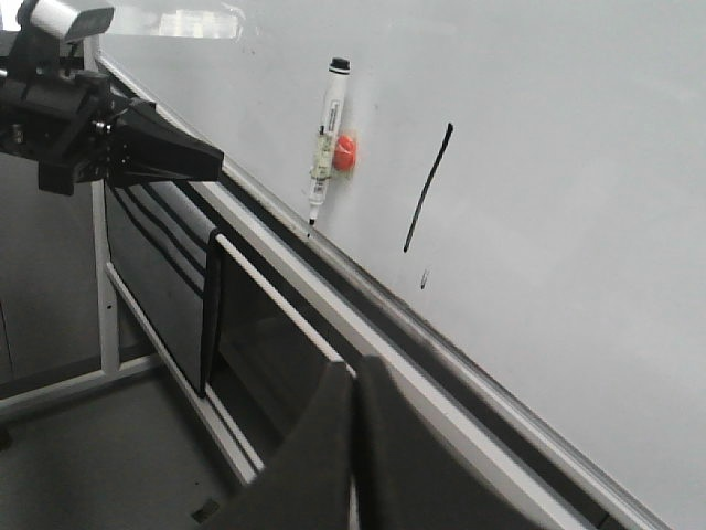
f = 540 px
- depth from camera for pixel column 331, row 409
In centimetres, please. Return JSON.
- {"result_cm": 8.9}
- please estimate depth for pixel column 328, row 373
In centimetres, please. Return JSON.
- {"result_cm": 10.2}
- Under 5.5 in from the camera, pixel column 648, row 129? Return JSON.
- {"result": false}
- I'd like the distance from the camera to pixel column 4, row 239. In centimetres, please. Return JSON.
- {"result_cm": 96.8}
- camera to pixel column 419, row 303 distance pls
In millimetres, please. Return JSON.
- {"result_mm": 398}
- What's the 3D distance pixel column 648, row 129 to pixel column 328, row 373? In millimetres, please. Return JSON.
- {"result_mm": 224}
